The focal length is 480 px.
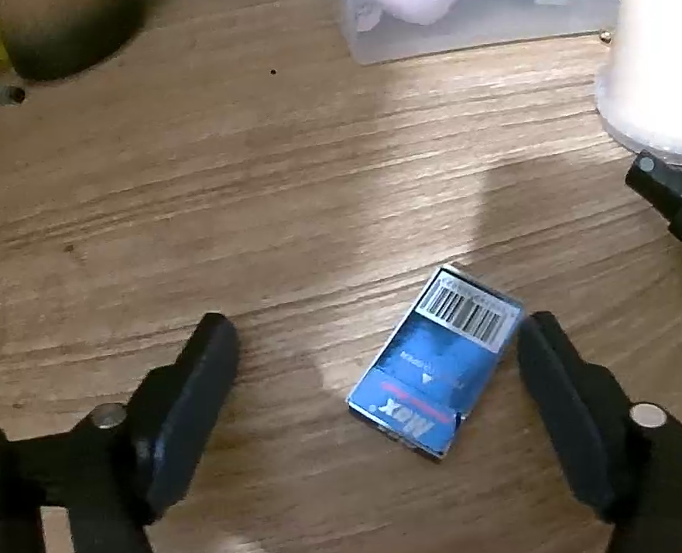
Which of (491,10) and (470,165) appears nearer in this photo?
(470,165)

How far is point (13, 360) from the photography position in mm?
128

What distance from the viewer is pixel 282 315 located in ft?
0.44

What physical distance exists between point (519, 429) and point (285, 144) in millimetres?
124

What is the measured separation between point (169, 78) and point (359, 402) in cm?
17.0

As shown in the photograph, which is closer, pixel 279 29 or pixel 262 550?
pixel 262 550

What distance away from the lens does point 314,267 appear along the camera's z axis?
0.465ft

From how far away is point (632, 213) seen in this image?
143mm

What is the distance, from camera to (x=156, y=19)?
0.761 feet

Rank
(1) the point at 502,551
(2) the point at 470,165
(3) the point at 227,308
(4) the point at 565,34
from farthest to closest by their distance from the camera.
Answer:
(4) the point at 565,34 → (2) the point at 470,165 → (3) the point at 227,308 → (1) the point at 502,551

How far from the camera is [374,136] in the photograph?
0.17 meters

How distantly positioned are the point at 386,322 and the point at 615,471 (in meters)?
0.08

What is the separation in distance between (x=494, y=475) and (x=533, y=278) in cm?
6.0

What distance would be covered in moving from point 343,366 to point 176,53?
178 millimetres

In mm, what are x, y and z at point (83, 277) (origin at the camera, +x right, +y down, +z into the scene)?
(-86, 3, 144)

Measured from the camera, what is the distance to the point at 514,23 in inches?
7.41

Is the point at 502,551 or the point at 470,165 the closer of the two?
the point at 502,551

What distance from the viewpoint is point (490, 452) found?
0.11 metres

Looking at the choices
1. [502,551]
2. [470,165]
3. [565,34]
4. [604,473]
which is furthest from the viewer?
[565,34]

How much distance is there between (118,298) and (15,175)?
0.309 feet

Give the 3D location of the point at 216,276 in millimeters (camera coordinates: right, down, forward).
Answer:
(-38, 1, 142)

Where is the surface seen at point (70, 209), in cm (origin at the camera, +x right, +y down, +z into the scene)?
(-10.3, -2.1, 16.0)

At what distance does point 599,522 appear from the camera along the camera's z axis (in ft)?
0.31
